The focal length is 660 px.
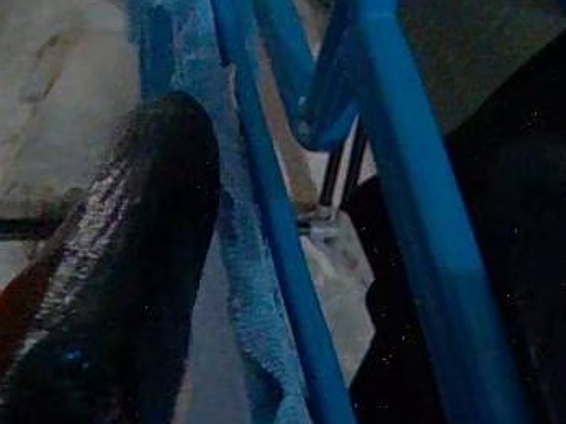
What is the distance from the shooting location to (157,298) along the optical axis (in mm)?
68

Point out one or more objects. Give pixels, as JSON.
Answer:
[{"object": "blue hanger", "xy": [381, 82]}]

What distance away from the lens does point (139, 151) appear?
0.078 meters

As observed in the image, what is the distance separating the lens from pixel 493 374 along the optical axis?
0.076 metres

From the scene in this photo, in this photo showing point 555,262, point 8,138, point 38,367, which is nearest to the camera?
point 38,367

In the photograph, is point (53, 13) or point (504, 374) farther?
point (53, 13)

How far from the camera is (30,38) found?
0.986 meters

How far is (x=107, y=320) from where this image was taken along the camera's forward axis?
61mm

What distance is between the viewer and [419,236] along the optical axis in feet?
0.273

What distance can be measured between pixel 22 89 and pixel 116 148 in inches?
37.21

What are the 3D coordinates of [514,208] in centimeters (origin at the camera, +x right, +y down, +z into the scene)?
(3.1, 0.0, 8.8)

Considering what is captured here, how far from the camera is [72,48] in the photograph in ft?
3.272

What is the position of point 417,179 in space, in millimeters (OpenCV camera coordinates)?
(17, -4, 85)

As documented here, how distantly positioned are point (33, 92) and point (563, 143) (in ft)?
3.136

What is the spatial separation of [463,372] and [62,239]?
1.83 inches

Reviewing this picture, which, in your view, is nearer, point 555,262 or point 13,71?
point 555,262

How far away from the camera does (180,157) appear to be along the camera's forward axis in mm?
80

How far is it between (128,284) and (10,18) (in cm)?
105.8
